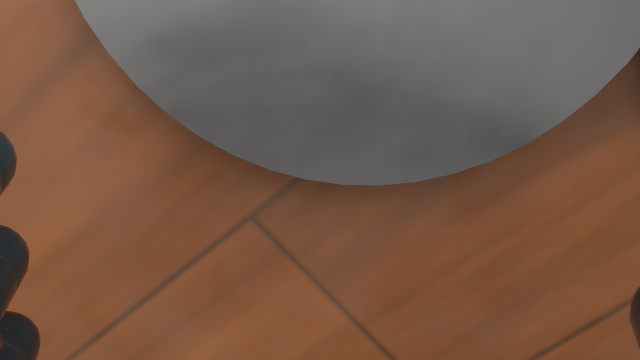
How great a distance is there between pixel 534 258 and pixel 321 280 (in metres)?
0.080

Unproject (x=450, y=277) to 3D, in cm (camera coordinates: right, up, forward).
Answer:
(4.9, -3.7, 22.9)

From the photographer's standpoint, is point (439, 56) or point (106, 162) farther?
point (106, 162)

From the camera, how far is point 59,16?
0.194 metres

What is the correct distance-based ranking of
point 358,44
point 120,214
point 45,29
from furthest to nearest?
point 120,214, point 45,29, point 358,44

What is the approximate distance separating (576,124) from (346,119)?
0.082 m

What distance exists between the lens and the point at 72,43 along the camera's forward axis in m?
0.197

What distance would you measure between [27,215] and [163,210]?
0.051 meters

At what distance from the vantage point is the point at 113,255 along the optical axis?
0.229 m

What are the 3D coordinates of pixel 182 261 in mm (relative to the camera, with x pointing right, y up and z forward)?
(-52, -31, 229)

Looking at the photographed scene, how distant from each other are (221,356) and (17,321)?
0.120 metres

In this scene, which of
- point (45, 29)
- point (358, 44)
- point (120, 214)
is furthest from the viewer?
point (120, 214)

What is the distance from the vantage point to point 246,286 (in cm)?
23.3

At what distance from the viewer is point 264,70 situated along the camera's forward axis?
177 mm

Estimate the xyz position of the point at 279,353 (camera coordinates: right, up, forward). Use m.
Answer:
(-0.016, -0.071, 0.245)

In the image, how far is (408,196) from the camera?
0.216 meters

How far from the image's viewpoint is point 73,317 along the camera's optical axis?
0.241m

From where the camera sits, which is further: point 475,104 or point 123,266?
point 123,266

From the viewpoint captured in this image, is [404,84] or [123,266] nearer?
[404,84]

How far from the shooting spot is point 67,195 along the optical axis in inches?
8.64

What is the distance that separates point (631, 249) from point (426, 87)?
0.355 feet

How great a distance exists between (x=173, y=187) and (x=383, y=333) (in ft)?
0.328

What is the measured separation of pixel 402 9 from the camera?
6.65 inches
